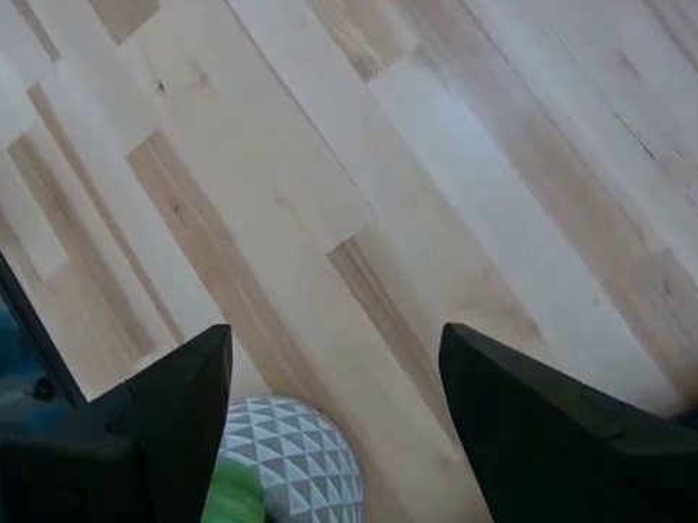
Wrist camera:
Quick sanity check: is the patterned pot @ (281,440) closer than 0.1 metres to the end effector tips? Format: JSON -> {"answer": false}
